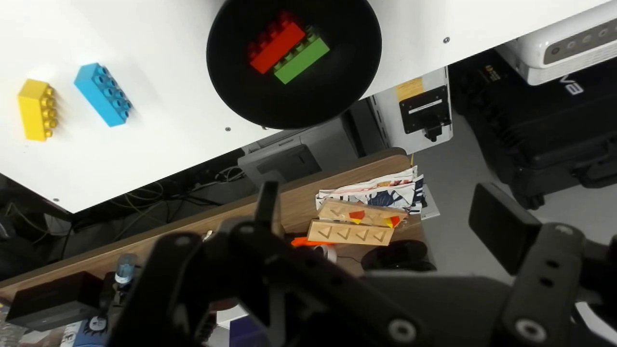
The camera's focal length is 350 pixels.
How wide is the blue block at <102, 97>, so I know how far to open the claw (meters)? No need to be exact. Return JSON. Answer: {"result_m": 0.04}
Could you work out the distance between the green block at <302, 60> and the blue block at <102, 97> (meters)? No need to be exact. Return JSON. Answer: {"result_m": 0.22}
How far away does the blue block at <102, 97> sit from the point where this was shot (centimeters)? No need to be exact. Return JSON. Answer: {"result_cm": 38}
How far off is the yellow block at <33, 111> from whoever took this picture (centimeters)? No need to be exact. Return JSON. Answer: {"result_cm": 38}
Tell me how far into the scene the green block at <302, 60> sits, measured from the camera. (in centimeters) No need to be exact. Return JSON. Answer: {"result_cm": 38}
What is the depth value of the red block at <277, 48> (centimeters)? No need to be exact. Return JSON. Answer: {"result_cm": 36}
